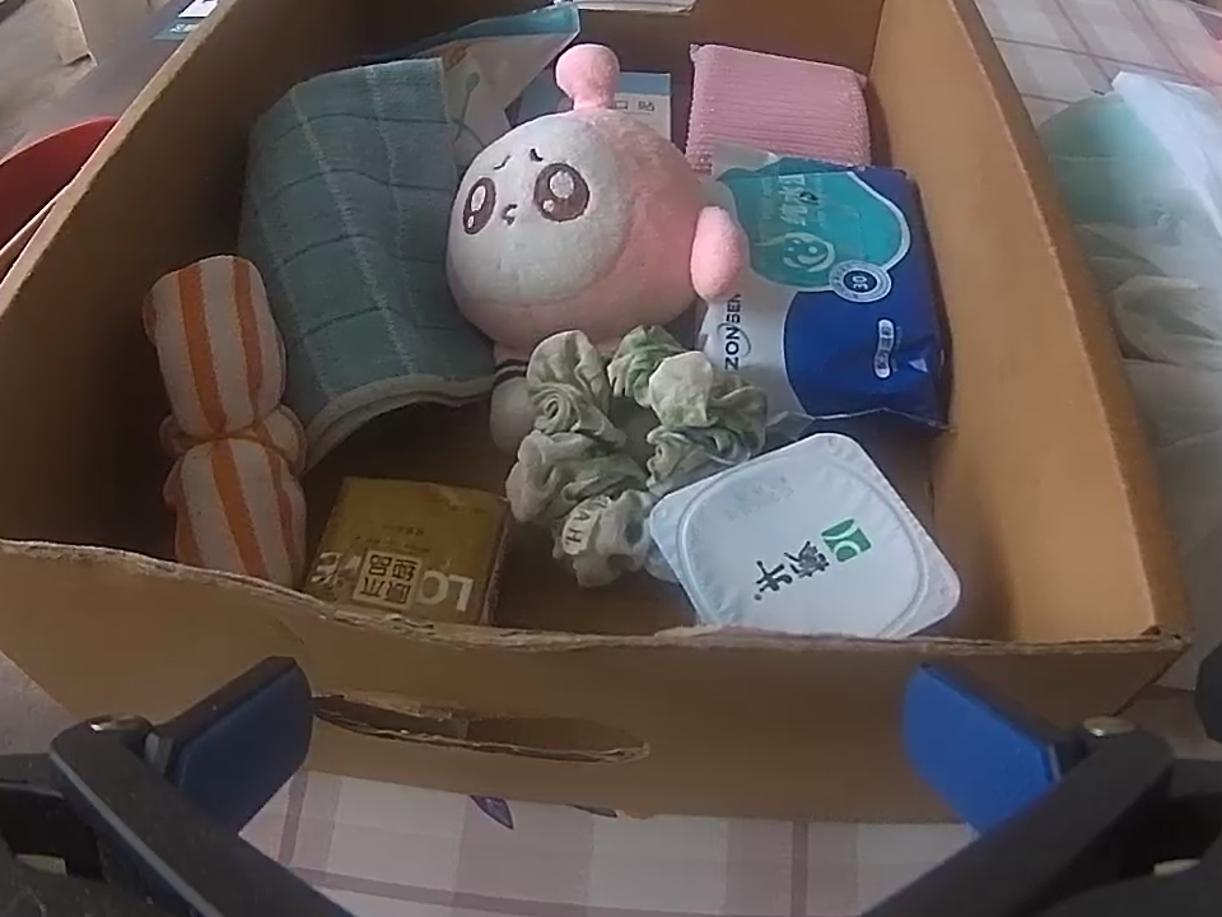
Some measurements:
Is there an orange-striped rolled cloth in this image? Answer in JSON.
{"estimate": true}
Give a pixel on a pink plush, and its distance along the optical axis in cm. Answer in JSON.
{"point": [569, 234], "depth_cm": 29}
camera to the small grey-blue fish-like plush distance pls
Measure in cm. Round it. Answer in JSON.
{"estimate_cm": null}
At which pixel can you see a brown cardboard box, and how far away, in cm? Answer in JSON.
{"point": [1021, 214], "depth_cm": 24}
